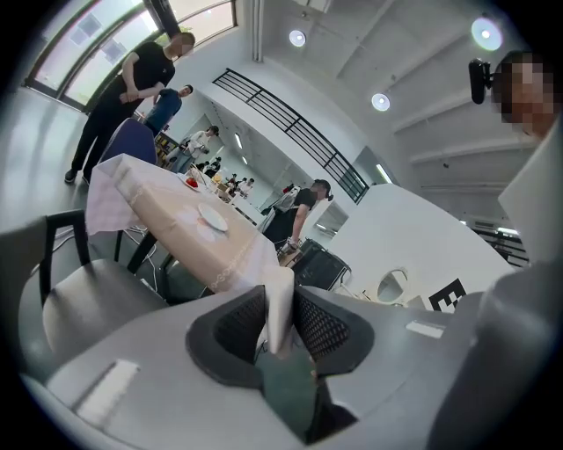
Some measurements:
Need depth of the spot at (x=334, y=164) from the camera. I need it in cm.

351.2 cm

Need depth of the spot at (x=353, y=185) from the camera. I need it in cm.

369.6 cm

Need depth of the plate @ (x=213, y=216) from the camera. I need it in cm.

45.8 cm

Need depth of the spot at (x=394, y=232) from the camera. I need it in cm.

217.7 cm

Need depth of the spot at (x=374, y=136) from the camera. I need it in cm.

317.9 cm

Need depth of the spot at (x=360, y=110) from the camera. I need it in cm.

284.2 cm

